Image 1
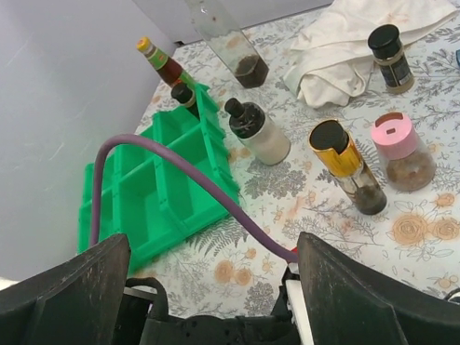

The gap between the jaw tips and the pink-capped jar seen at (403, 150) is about thirty-six centimetres.
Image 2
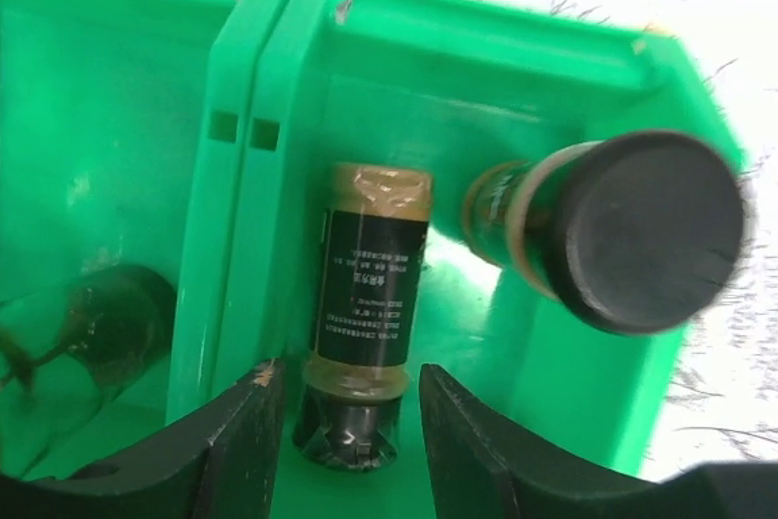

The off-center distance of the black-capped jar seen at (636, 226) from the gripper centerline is six centimetres right.
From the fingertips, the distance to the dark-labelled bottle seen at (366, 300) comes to three centimetres.
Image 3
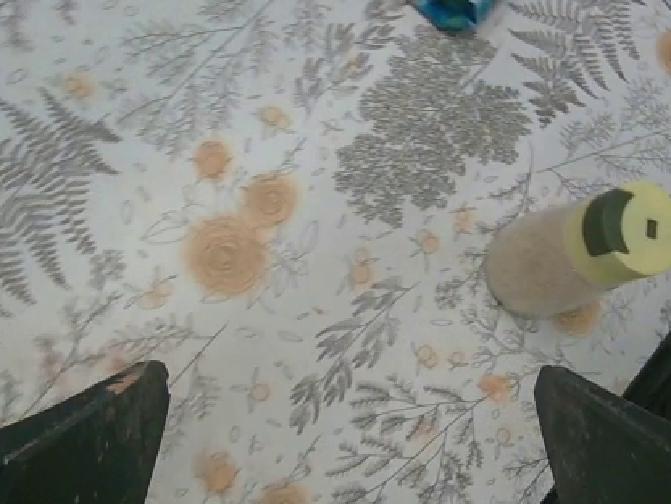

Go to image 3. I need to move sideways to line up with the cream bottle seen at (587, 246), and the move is eleven centimetres right.
